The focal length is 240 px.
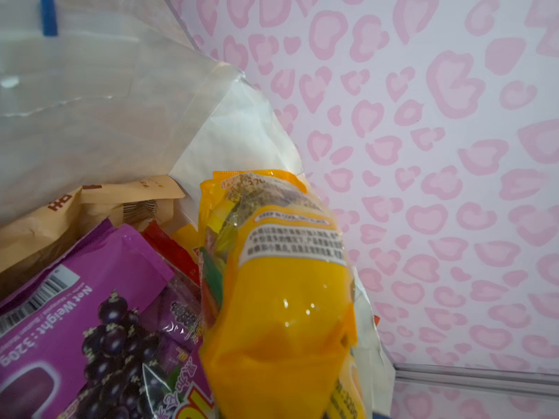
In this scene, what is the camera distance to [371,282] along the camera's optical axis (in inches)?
24.53

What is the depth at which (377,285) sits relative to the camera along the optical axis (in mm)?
617

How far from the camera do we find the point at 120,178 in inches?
8.06

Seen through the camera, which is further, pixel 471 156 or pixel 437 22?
pixel 471 156

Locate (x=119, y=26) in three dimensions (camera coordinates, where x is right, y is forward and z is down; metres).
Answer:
(-0.074, 0.108, -0.080)

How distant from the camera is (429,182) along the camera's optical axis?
18.08 inches

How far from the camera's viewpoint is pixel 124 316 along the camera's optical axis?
147 millimetres

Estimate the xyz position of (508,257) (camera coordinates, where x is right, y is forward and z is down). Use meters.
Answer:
(0.430, 0.449, 0.085)

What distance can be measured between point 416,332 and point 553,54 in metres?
0.580

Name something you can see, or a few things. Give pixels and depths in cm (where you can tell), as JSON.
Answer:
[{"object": "yellow packet", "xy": [279, 290]}, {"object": "purple grape packet", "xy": [60, 308], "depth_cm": 13.1}]

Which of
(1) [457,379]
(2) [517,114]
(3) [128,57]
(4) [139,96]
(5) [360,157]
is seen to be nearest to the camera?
(3) [128,57]

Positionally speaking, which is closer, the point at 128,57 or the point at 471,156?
the point at 128,57

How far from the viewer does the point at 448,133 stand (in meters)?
0.414

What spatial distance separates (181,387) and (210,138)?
0.534ft

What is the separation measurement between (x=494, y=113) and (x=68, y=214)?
55.4 centimetres

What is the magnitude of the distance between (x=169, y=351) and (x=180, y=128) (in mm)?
150

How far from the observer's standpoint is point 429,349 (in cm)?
62.4

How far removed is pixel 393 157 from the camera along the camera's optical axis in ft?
1.538
